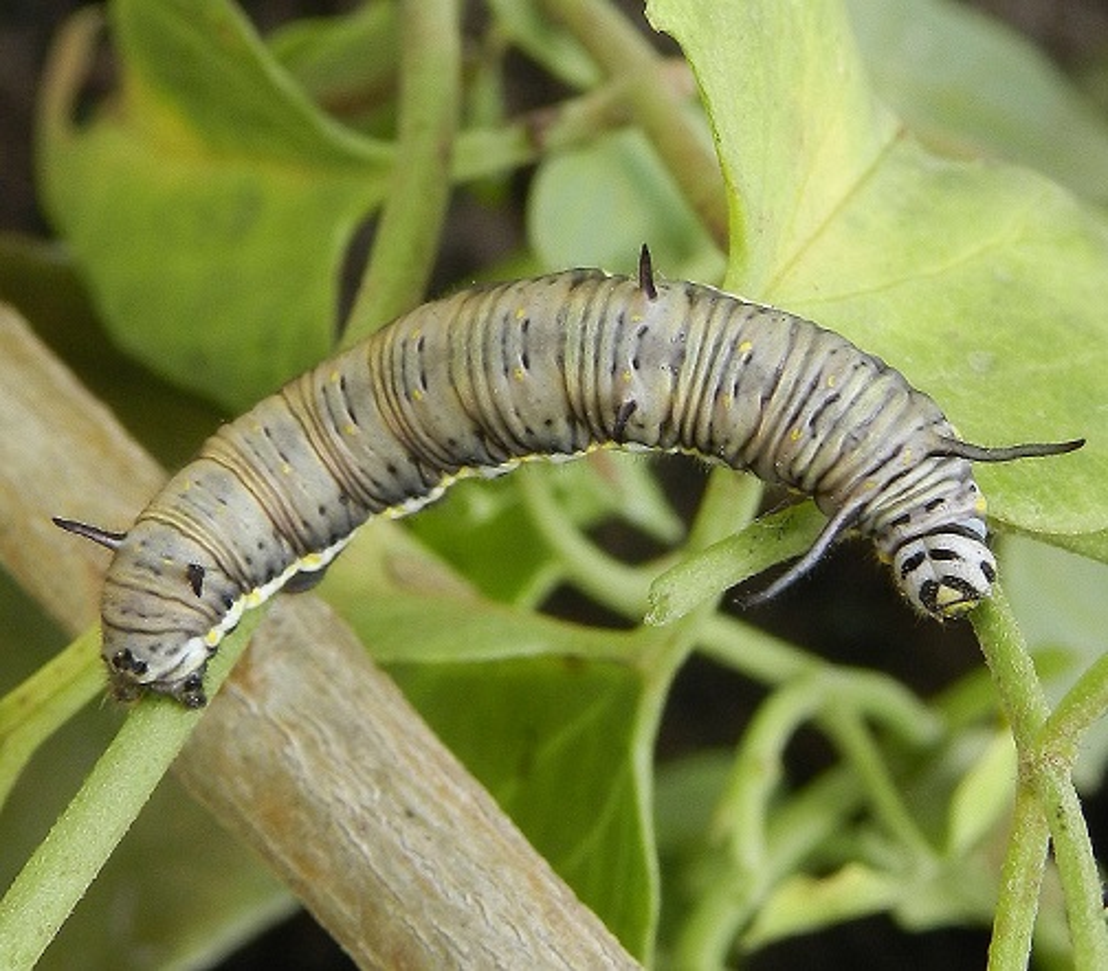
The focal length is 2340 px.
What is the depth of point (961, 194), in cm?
8.5
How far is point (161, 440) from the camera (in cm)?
11.4
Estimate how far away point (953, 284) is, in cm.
8.1
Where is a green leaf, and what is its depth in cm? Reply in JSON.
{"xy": [559, 769], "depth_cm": 9.4}
